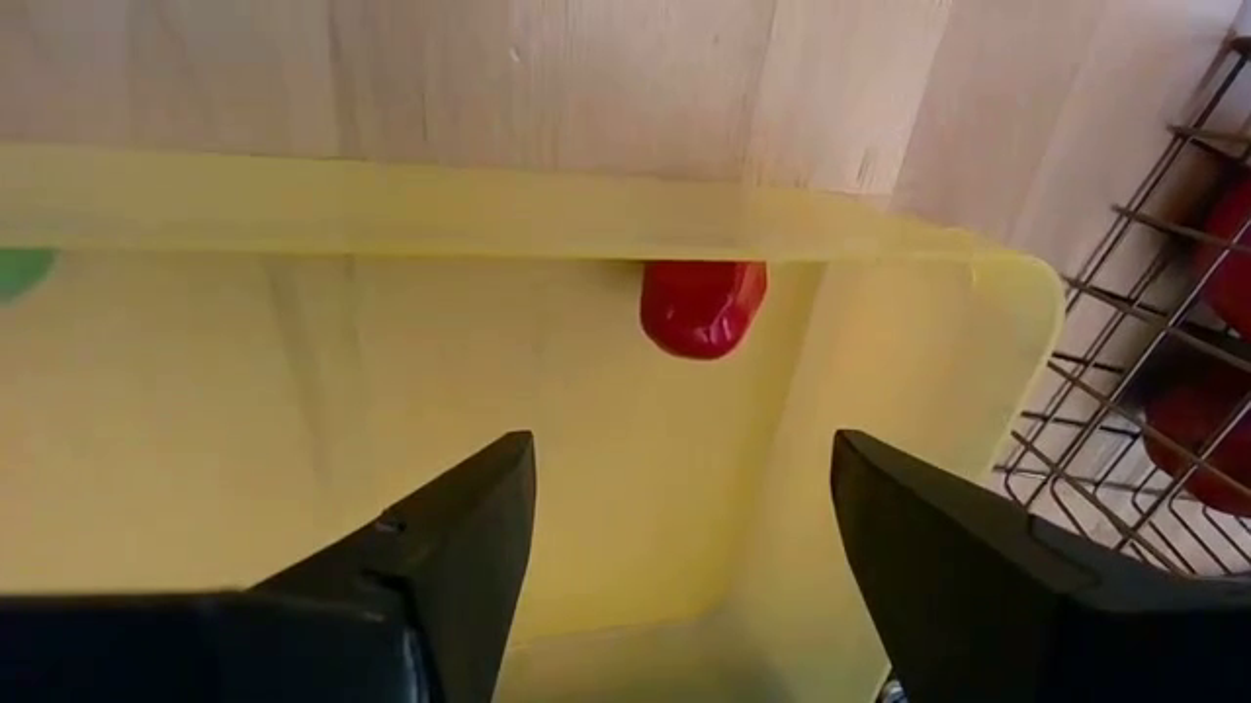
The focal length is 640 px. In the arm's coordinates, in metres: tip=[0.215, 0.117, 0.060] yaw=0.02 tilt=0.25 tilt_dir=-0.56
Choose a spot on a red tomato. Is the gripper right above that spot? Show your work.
Red tomato: at (700, 301)
Going straight down, the gripper lands at: (607, 293)
Gap right in the picture ≈ 0.015 m
Gap up in the picture ≈ 0.011 m
Picture right, in the arm's axes = (cos(yaw), sin(yaw)) = (cos(0.02), sin(0.02)) = (1.000, 0.020)
Picture up, in the arm's axes = (-sin(yaw), cos(yaw)) = (-0.020, 1.000)
Move = gap right × picture right + gap up × picture up = 0.015 × (1.000, 0.020) + 0.011 × (-0.020, 1.000) = (0.015, 0.011) m
Target = tip + move = (0.215, 0.117) + (0.015, 0.011) = (0.230, 0.128) m
Distance to move = √(0.015² + 0.011²) = 0.019 m
Lined up (within 0.02 m)? 0.019 < 0.02, so yes
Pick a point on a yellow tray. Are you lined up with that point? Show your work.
Yellow tray: at (255, 383)
Going straight down, the gripper lands at: (607, 293)
Gap right in the picture ≈ -0.092 m
Gap up in the picture ≈ -0.015 m
Picture right, in the arm's axes = (cos(yaw), sin(yaw)) = (cos(0.02), sin(0.02)) = (1.000, 0.020)
Picture up, in the arm's axes = (-sin(yaw), cos(yaw)) = (-0.020, 1.000)
Move = gap right × picture right + gap up × picture up = -0.092 × (1.000, 0.020) + (-0.015) × (-0.020, 1.000) = (-0.092, -0.017) m
Target = tip + move = (0.215, 0.117) + (-0.092, -0.017) = (0.123, 0.100) m
Distance to move = √((-0.092)² + (-0.017)²) = 0.094 m
Lined up (within 0.02 m)? 0.094 ≥ 0.02, so no
